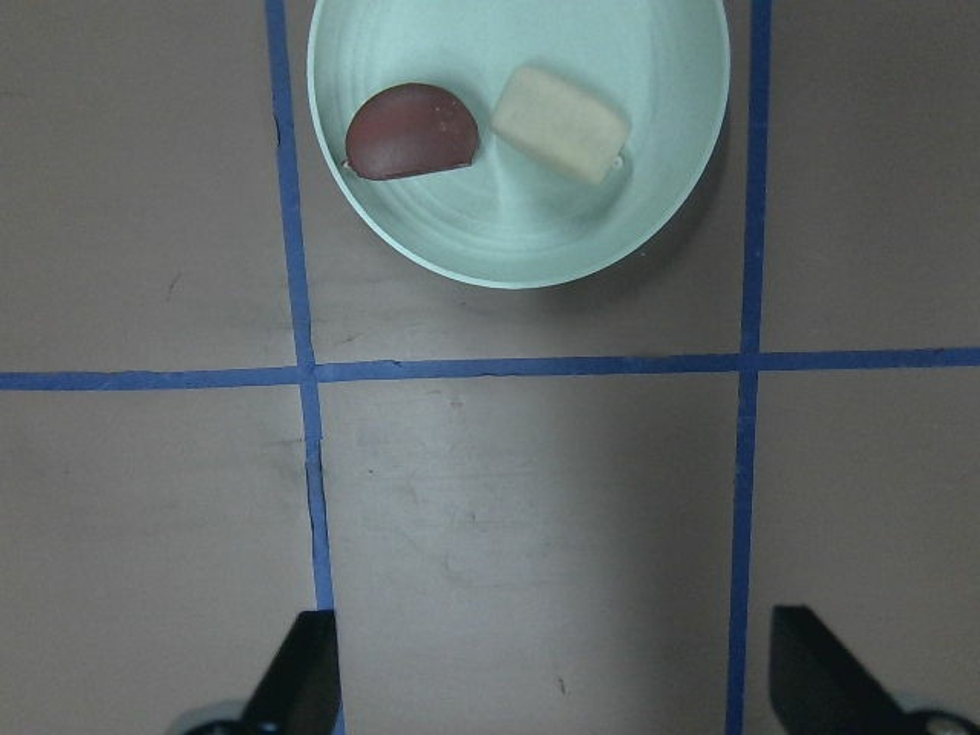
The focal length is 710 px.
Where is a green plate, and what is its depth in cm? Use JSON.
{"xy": [501, 222], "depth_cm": 36.9}
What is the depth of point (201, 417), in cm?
40.0
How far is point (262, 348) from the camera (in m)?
0.391
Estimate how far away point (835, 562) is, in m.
0.401
